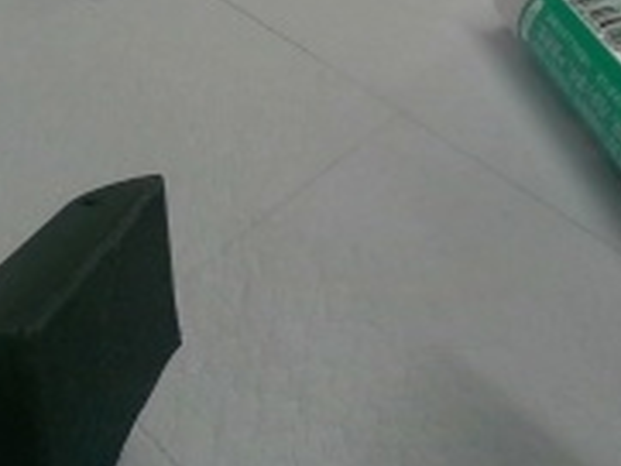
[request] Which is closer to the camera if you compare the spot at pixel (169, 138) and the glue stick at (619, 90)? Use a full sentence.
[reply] Of the spot at pixel (169, 138) and the glue stick at (619, 90), nearest the camera position is the glue stick at (619, 90).
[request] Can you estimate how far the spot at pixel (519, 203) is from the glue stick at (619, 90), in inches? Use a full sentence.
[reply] The Euclidean distance from the glue stick at (619, 90) to the spot at pixel (519, 203) measures 1.3 in.
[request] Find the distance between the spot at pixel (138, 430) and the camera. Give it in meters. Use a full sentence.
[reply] The distance from the camera to the spot at pixel (138, 430) is 0.140 m.
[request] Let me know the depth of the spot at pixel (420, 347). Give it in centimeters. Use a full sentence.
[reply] The distance between the lens and the spot at pixel (420, 347) is 14.6 cm.
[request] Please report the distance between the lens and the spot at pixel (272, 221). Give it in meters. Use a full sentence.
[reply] Relative to the camera, the spot at pixel (272, 221) sits at a depth of 0.166 m.
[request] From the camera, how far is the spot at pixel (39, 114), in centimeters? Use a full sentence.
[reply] From the lens, the spot at pixel (39, 114) is about 19.0 cm away.
